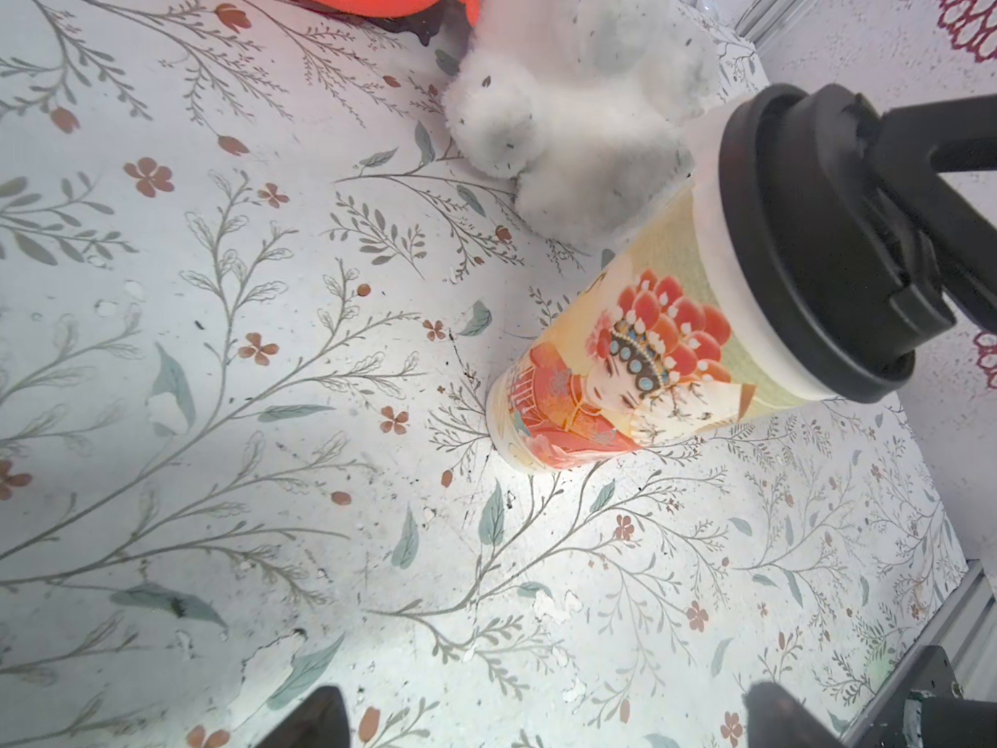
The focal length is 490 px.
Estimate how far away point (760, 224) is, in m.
0.12
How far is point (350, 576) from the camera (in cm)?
20.3
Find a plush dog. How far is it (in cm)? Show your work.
Location: (577, 86)
Endpoints: (447, 123), (681, 123)
Apparent size = 681 − 447 = 234 px
True size ≈ 12.0 cm
Depth = focal length × true size / apparent size = 490 × 12.0 / 234 = 25.1 cm
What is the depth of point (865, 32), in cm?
62.1
